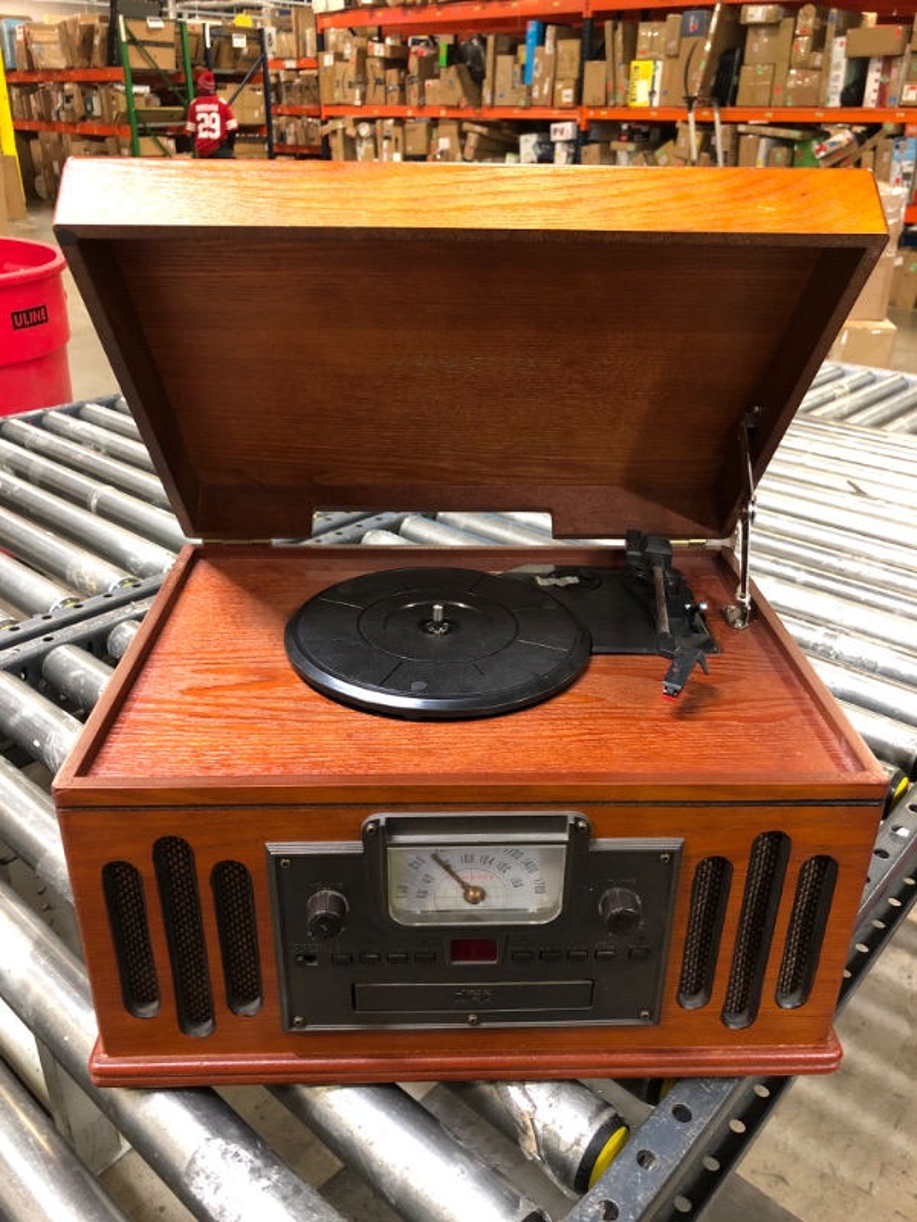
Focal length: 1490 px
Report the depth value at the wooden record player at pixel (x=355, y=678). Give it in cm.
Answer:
83 centimeters
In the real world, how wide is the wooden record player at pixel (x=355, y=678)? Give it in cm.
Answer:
50 centimeters
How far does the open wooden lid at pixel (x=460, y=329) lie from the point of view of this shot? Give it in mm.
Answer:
916 millimeters
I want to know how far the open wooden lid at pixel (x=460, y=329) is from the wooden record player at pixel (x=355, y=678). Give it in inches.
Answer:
9 inches
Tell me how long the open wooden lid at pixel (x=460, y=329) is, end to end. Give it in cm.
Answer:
45 centimeters
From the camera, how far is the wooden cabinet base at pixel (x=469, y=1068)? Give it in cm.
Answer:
81 centimeters
